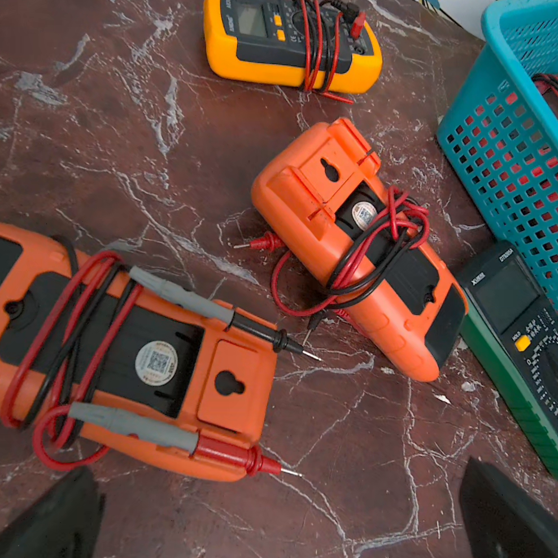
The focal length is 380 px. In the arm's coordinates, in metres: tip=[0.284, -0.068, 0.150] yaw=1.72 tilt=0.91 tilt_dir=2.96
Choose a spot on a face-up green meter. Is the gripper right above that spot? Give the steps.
Face-up green meter: pixel (517, 338)
Where the gripper would land: (204, 455)
Gap right in the picture ≈ 0.239 m
Gap up in the picture ≈ 0.070 m
Picture right, in the arm's axes = (cos(yaw), sin(yaw)) = (cos(1.72), sin(1.72)) = (-0.149, 0.989)
Picture up, in the arm's axes = (-sin(yaw), cos(yaw)) = (-0.989, -0.149)
Move = gap right × picture right + gap up × picture up = 0.239 × (-0.149, 0.989) + 0.070 × (-0.989, -0.149) = (-0.105, 0.226) m
New position = tip + move = (0.284, -0.068) + (-0.105, 0.226) = (0.179, 0.158) m
Distance to move = √((-0.105)² + 0.226²) = 0.249 m
Lined up (within 0.02 m)? 0.249 ≥ 0.02, so no
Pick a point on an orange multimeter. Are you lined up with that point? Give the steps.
Orange multimeter: pixel (318, 190)
Where the gripper would land: (204, 455)
Gap right in the picture ≈ 0.056 m
Gap up in the picture ≈ 0.136 m
Picture right, in the arm's axes = (cos(yaw), sin(yaw)) = (cos(1.72), sin(1.72)) = (-0.149, 0.989)
Picture up, in the arm's axes = (-sin(yaw), cos(yaw)) = (-0.989, -0.149)
Move = gap right × picture right + gap up × picture up = 0.056 × (-0.149, 0.989) + 0.136 × (-0.989, -0.149) = (-0.143, 0.035) m
New position = tip + move = (0.284, -0.068) + (-0.143, 0.035) = (0.141, -0.033) m
Distance to move = √((-0.143)² + 0.035²) = 0.147 m
Lined up (within 0.02 m)? 0.147 ≥ 0.02, so no
